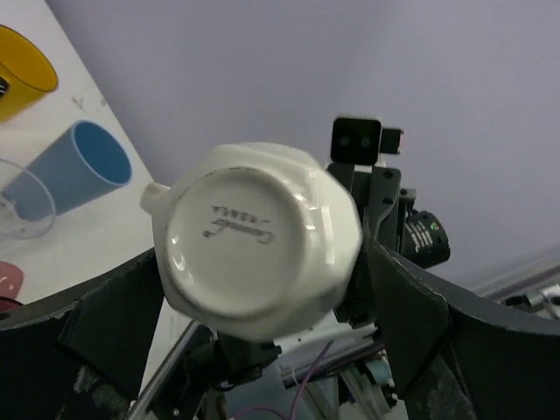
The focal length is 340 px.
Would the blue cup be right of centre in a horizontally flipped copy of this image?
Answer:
Yes.
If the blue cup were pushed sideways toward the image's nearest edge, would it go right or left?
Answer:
Left.
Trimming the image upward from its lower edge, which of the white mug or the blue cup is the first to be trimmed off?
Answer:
The white mug.
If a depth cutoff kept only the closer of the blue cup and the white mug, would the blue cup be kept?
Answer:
No.
